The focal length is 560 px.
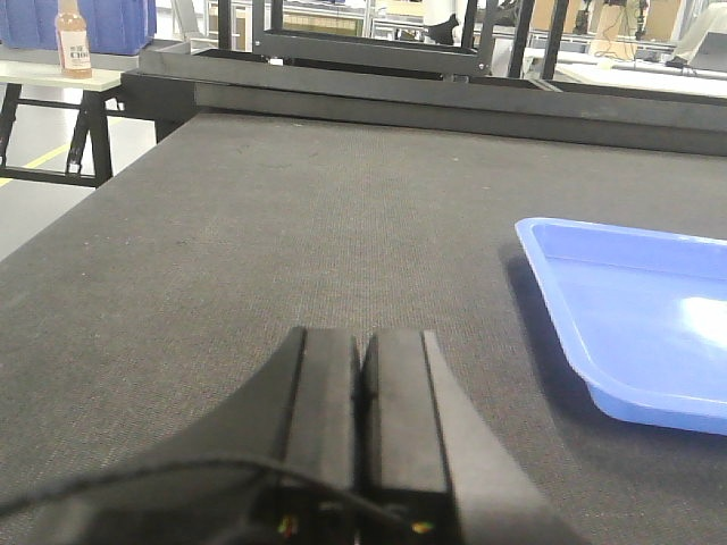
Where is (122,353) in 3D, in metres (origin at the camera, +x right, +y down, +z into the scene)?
(-0.135, 0.063, 0.334)

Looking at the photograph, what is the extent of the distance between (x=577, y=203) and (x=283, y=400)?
643 mm

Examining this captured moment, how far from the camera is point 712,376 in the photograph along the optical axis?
0.37 metres

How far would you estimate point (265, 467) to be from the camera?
67 mm

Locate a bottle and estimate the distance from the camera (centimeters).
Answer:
(72,38), 109.1 centimeters

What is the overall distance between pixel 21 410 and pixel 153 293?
0.422ft

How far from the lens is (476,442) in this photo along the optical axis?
8.1 cm

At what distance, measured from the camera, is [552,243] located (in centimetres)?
50.9

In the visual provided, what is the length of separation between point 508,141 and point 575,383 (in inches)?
24.25

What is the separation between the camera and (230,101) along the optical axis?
893 millimetres

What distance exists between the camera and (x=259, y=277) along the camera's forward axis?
43.6 cm

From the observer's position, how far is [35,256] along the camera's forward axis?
0.44 meters

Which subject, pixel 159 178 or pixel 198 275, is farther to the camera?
pixel 159 178

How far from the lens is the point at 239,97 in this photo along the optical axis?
891 mm

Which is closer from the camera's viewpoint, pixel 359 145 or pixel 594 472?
pixel 594 472

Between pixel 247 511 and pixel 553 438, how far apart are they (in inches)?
10.95

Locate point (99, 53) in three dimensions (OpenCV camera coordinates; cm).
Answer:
(-54.6, -42.2, 123.1)

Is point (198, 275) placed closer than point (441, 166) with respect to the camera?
Yes
